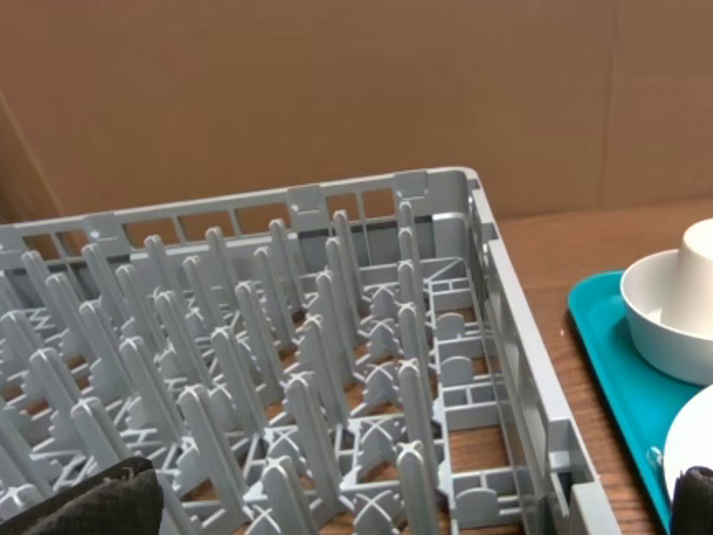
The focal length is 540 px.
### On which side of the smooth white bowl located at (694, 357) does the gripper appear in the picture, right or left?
Left.

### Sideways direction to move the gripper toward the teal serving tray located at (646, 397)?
Right.

